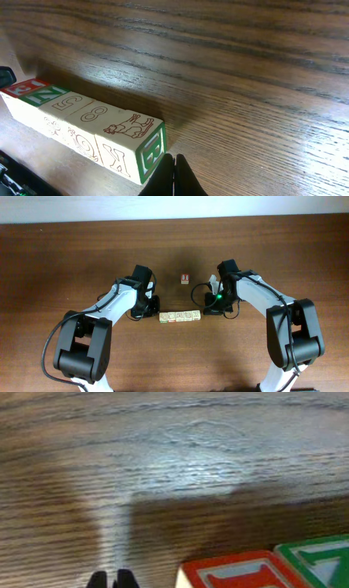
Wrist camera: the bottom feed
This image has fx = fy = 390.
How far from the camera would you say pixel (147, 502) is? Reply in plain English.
In camera coordinates, pixel (147, 502) has a depth of 9.8 centimeters.
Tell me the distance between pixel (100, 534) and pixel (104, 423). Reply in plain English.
Measured point to point, pixel (100, 534) and pixel (104, 423) are 3.0 centimeters apart.
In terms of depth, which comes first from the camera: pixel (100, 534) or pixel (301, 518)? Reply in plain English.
Of pixel (100, 534) and pixel (301, 518), nearest the camera position is pixel (100, 534).
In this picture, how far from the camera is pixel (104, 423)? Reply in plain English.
Pixel (104, 423) has a depth from the camera of 8.3 centimeters.
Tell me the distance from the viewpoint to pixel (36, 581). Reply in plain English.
The depth of pixel (36, 581) is 9.7 centimeters.
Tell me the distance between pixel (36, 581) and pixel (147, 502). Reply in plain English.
Measured point to point, pixel (36, 581) and pixel (147, 502) are 3.5 centimeters apart.
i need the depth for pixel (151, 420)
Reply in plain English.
Pixel (151, 420) appears at a camera distance of 8.7 centimeters.
